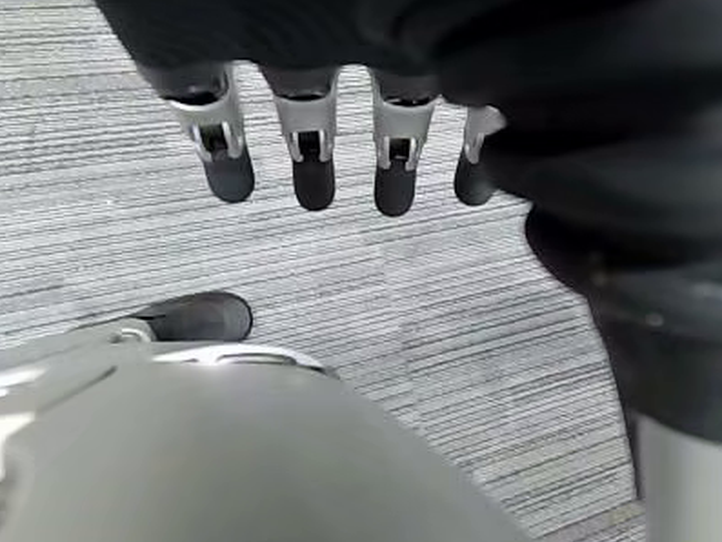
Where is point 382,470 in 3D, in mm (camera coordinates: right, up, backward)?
(4, -38, -111)

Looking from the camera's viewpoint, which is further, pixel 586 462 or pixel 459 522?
pixel 586 462

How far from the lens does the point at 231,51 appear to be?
3.63 inches

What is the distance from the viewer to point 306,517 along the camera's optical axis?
0.307 ft

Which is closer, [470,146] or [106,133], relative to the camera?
[470,146]

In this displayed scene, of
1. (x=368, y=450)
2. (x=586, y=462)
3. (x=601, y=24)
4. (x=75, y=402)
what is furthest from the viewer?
(x=586, y=462)

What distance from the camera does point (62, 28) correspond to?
59.4 cm

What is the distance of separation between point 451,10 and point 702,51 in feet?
0.082

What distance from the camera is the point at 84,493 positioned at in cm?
10.5

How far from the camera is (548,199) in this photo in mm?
66

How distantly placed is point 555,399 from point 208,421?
2.193 feet

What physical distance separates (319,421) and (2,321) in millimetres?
546

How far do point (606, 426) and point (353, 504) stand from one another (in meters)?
0.730

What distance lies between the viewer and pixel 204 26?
8.4cm

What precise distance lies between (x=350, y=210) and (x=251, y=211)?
110 millimetres

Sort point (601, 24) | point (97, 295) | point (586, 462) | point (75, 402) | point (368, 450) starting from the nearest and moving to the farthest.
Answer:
point (601, 24)
point (368, 450)
point (75, 402)
point (97, 295)
point (586, 462)

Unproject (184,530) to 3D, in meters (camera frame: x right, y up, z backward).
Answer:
(-0.028, -0.041, -0.093)

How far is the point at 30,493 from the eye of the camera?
0.356 feet

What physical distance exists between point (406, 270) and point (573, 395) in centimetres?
27.8

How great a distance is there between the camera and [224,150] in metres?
0.172

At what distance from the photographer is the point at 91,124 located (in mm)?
594

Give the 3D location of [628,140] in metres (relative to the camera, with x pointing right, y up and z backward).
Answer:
(0.026, 0.013, -0.053)

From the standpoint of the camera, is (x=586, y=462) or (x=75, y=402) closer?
(x=75, y=402)
